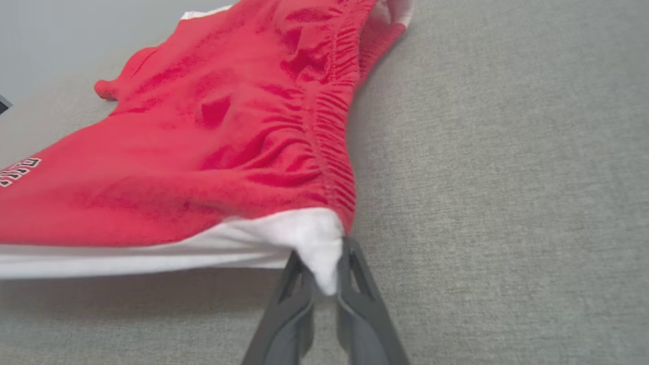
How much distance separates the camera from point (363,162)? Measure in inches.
~7.2 in
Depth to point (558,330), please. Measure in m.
~0.114 m
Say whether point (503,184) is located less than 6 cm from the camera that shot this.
No
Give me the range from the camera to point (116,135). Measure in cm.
~22.6 cm
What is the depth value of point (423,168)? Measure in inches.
~6.7 in
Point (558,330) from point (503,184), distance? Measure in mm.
~62 mm
